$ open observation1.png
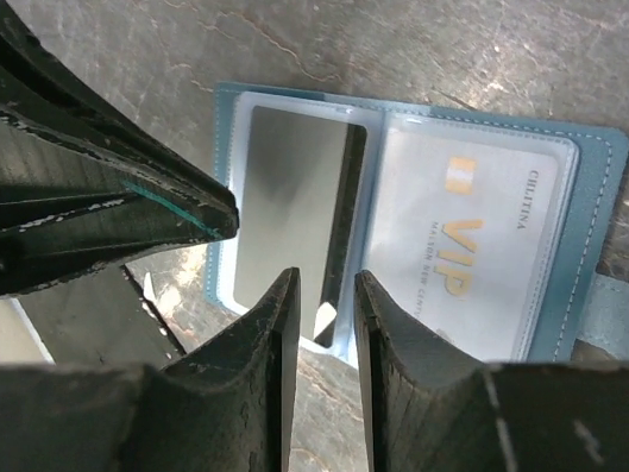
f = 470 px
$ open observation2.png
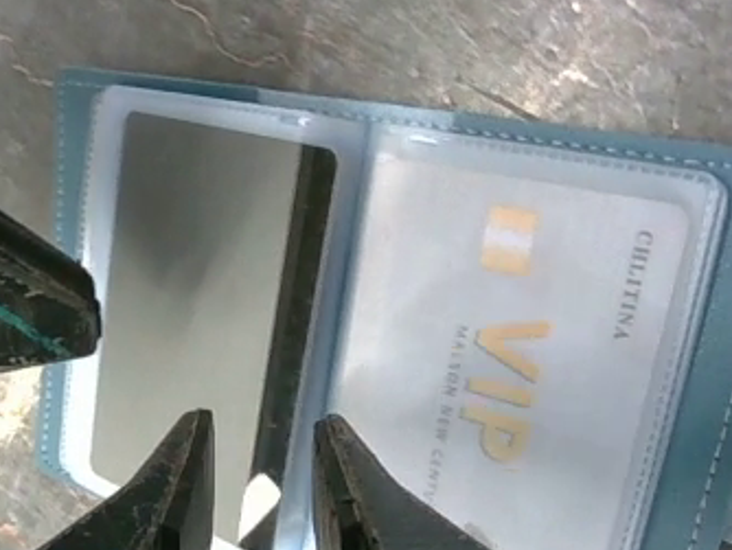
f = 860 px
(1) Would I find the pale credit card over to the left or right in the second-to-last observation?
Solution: Right.
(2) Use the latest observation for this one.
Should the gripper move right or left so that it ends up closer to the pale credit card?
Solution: Right.
